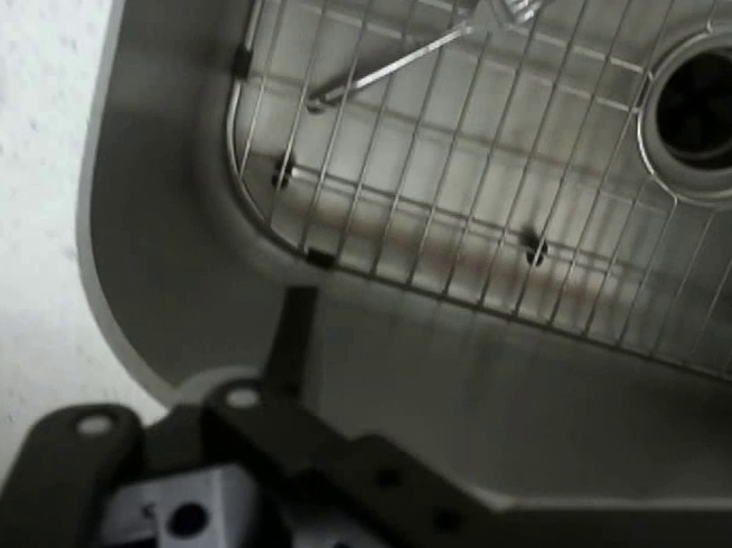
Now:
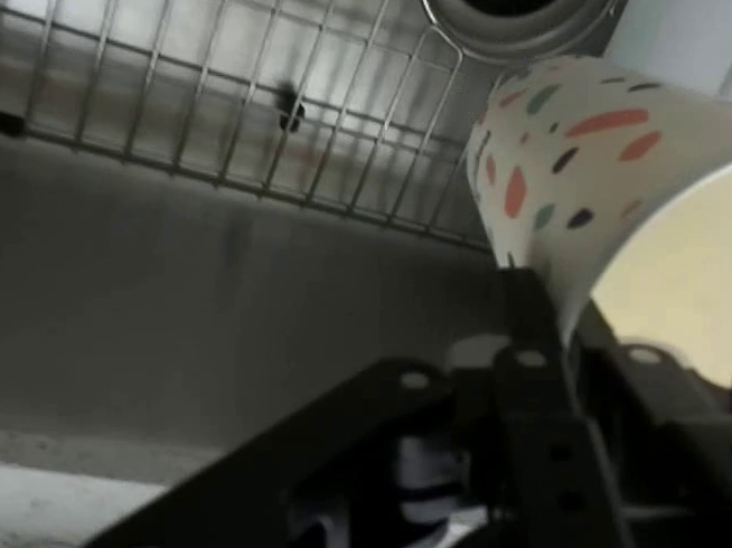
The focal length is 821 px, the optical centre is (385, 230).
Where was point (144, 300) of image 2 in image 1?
[437, 384]
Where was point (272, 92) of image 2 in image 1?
[518, 235]
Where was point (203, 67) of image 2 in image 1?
[468, 216]
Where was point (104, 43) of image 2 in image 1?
[397, 199]
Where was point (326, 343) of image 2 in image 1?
[582, 428]
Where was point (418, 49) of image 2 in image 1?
[639, 197]
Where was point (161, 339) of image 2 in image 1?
[456, 410]
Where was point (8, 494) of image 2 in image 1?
hidden
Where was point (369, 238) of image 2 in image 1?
[602, 358]
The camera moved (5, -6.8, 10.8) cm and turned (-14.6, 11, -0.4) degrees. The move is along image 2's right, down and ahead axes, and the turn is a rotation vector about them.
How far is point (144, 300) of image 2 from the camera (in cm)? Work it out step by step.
In image 1: (437, 384)
Lens distortion: small
With the camera's turn undone = (437, 384) rotated by (14.6, -11, 0.4) degrees = (278, 172)
Shift in x = 278 - 144 = 134 px
Pixels from centre = 278 - 385 = -107 px
Depth = (focal length * move right - pixels from centre * move ahead) / shift = (821 * 5 - (-107) * 10.8) / 134 = (4105 - (-1155.6)) / 134 = 5260.6 / 134 = 39.3 cm
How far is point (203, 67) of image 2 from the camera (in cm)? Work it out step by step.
In image 1: (468, 216)
Lens distortion: small
With the camera's turn undone = (468, 216) rotated by (14.6, -11, 0.4) degrees = (310, 1)
Shift in x = 310 - 203 = 107 px
Pixels from centre = 310 - 385 = -75 px
Depth = (focal length * move right - pixels from centre * move ahead) / shift = (821 * 5 - (-75) * 10.8) / 107 = (4105 - (-810)) / 107 = 4915 / 107 = 45.9 cm
